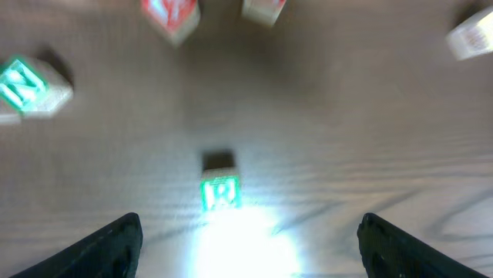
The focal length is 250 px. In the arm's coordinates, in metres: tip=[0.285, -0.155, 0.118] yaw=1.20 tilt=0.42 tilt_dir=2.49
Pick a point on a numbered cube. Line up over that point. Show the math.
Numbered cube: at (219, 184)
Where the gripper would land: (231, 174)
Gap right in the picture ≈ -0.008 m
Gap up in the picture ≈ -0.006 m
Picture right, in the arm's axes = (cos(yaw), sin(yaw)) = (cos(1.20), sin(1.20)) = (0.362, 0.932)
Picture up, in the arm's axes = (-sin(yaw), cos(yaw)) = (-0.932, 0.362)
Move = gap right × picture right + gap up × picture up = -0.008 × (0.362, 0.932) + (-0.006) × (-0.932, 0.362) = (0.003, -0.010) m
Goal = tip + move = (0.285, -0.155) + (0.003, -0.010) = (0.288, -0.165) m
Length of the move = √(0.003² + (-0.010)²) = 0.010 m
Lined up already (within 0.02 m)? 0.010 < 0.02, so yes
